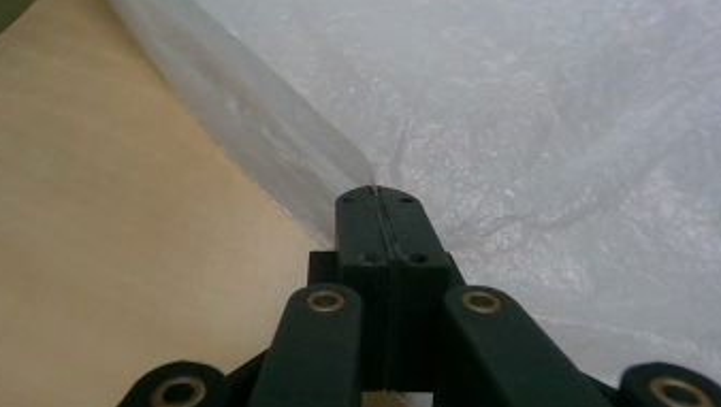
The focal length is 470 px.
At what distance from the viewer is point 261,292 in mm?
112

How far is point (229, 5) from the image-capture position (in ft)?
0.56

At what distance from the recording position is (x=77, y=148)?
5.16 inches

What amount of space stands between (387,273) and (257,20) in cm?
12.7

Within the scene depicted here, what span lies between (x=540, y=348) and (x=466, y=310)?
0.47 inches

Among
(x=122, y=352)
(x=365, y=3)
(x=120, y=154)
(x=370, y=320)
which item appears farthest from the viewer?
(x=365, y=3)

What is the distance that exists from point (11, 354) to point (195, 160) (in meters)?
0.06

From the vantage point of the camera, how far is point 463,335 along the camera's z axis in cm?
6.6

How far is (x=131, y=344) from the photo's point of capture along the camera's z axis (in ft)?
0.34

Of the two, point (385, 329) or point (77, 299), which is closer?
point (385, 329)

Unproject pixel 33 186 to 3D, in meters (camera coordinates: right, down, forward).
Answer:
(-0.092, -0.005, 0.125)

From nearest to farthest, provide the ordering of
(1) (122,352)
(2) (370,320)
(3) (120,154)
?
(2) (370,320)
(1) (122,352)
(3) (120,154)

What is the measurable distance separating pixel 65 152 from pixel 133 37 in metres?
0.05

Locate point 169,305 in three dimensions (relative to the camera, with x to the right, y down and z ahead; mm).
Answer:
(-46, 25, 109)

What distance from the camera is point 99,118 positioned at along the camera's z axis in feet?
0.45

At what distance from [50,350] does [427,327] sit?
0.09 m

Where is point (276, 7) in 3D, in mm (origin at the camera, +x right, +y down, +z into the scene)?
(-31, -73, 169)

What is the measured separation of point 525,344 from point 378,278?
0.03 m

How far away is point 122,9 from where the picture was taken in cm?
16.0

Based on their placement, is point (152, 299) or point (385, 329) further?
point (152, 299)

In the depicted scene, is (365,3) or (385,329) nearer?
(385,329)

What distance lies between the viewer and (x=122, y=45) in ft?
0.50

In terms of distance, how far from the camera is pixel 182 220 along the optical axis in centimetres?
12.0
